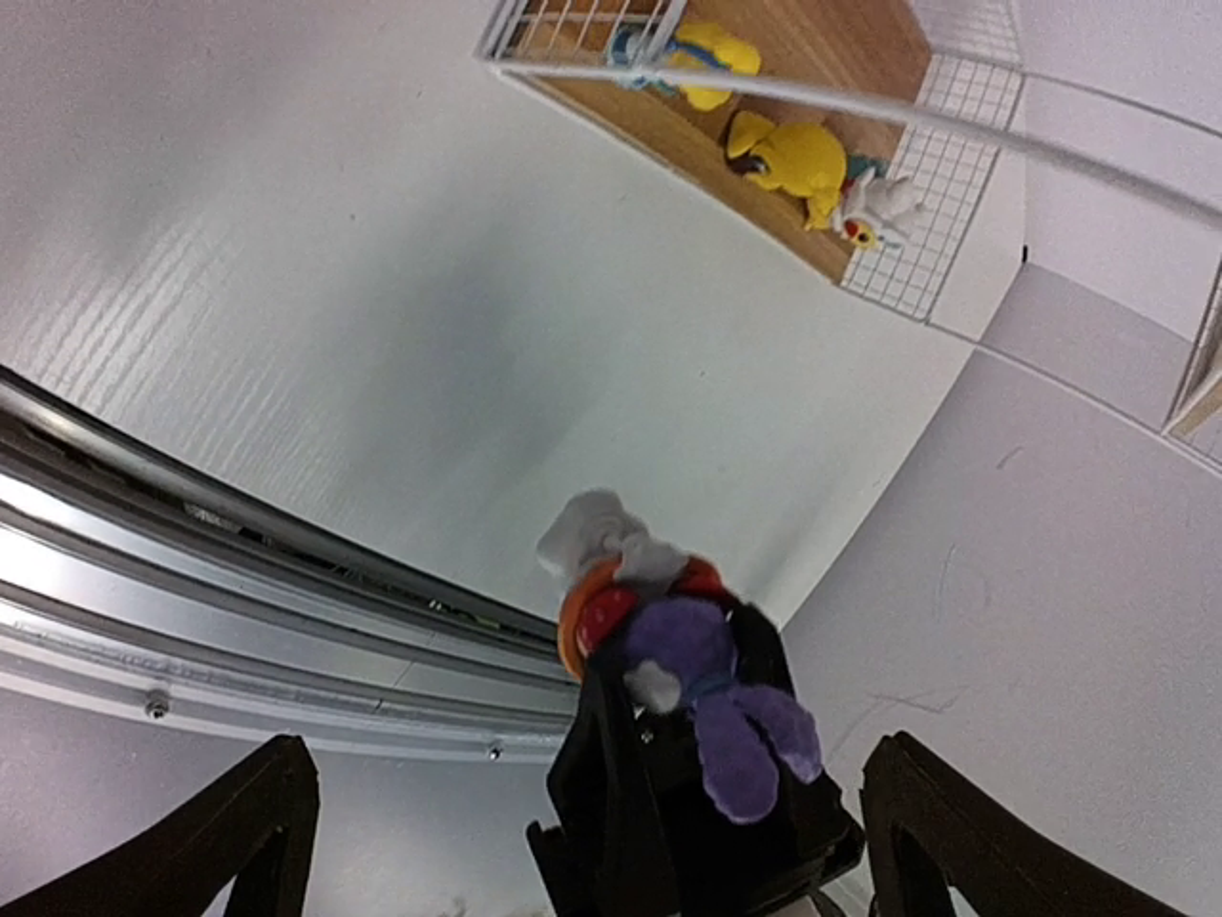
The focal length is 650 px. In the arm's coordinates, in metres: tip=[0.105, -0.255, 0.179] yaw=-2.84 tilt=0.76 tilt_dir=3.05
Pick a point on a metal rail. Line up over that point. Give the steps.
Metal rail: pixel (231, 575)
Where the gripper would land: (244, 346)
Gap right in the image ≈ -0.040 m
Gap up in the image ≈ -0.080 m
Image right, in the arm's axes = (cos(yaw), sin(yaw)) = (cos(-2.84), sin(-2.84)) = (-0.955, -0.297)
Image up, in the arm's axes = (-sin(yaw), cos(yaw)) = (0.297, -0.955)
Move = gap right * image right + gap up * image up = -0.040 * (-0.955, -0.297) + (-0.080) * (0.297, -0.955) = (0.014, 0.088) m
New position = tip + move = (0.105, -0.255) + (0.014, 0.088) = (0.119, -0.167) m
Distance to move = sqrt(0.014^2 + 0.088^2) = 0.089 m
Lined up before the move (within 0.02 m)? 0.089 >= 0.02, so no
